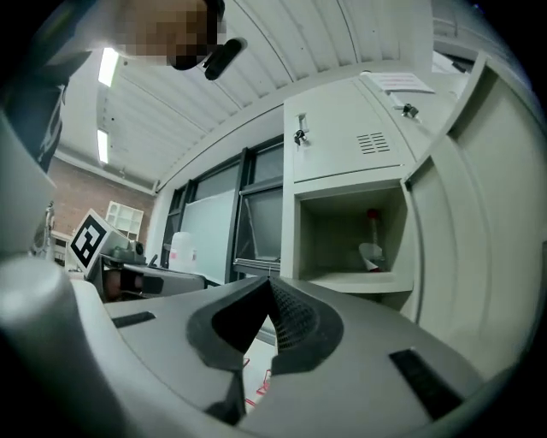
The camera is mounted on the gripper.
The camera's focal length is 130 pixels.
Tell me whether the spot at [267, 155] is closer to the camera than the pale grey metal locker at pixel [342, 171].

no

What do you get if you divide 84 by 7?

84 divided by 7 is 12.

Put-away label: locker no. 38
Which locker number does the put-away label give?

Locker no. 38

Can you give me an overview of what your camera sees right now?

I'm looking up into a room with a ribbed white ceiling, strip lights and dark-framed windows. On the right is a pale metal cabinet with a small item inside one compartment, and my gripper is at the bottom of the view. On the left there is a black and white marker, and part of a person shows at the top.

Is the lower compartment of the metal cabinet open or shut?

It is open, with its door swung out to the right.

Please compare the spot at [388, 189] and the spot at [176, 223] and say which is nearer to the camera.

the spot at [388, 189]

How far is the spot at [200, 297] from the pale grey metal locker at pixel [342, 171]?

around 319mm

